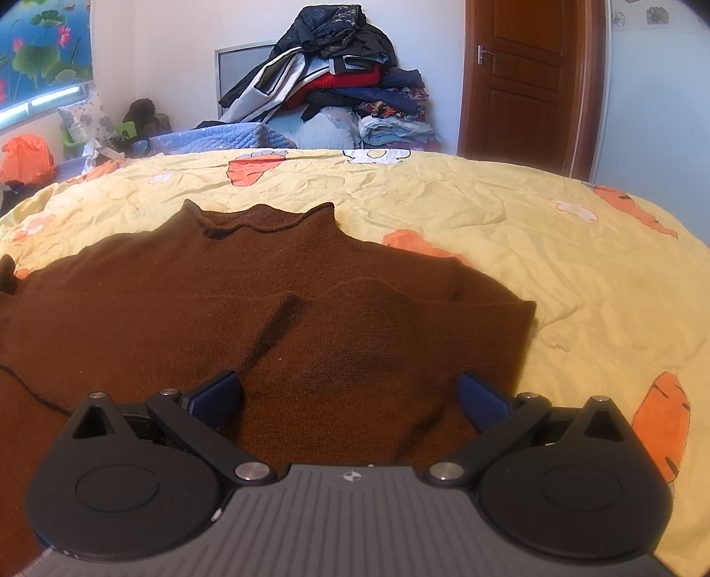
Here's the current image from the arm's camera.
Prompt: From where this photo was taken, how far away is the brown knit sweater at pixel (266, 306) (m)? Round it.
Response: About 0.18 meters

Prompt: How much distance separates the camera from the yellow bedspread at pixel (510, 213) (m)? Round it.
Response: About 0.31 meters

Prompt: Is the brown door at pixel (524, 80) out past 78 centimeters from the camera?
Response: Yes

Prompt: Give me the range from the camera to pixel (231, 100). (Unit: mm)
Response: About 1815 millimeters

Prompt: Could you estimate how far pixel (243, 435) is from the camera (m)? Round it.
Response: About 0.12 meters

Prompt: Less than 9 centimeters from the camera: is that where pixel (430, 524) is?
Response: Yes

